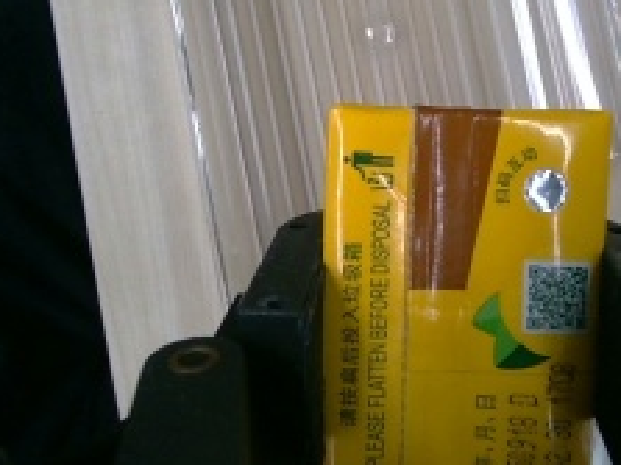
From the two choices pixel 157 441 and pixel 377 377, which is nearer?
pixel 157 441

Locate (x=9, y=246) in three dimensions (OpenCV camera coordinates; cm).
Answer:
(-15.7, 0.7, 34.3)

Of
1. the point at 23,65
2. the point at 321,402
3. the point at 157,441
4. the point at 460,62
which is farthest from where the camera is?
the point at 23,65

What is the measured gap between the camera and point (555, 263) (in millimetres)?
82

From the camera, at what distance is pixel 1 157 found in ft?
1.110

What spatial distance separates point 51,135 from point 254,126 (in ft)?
0.405

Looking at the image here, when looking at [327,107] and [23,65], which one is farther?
[23,65]

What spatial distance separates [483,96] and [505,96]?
1.1 centimetres

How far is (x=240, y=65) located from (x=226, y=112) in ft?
0.076

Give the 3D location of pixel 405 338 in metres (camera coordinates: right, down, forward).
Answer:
(0.013, 0.015, 0.085)

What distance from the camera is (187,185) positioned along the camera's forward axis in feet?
0.937

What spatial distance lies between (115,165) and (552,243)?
24.1 cm

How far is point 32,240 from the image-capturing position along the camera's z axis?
344mm

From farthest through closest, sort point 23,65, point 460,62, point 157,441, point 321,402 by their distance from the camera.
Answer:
point 23,65
point 460,62
point 321,402
point 157,441

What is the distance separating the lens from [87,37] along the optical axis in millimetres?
289

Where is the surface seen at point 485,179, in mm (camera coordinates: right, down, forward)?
(24, -7, 81)

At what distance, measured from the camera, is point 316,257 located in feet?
0.288

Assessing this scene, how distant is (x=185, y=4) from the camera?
28.7cm

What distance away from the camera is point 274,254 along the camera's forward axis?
89 millimetres

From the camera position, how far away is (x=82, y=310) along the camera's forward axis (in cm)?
35.2

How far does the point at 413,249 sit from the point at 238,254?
206 millimetres

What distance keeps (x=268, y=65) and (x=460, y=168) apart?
0.712 ft
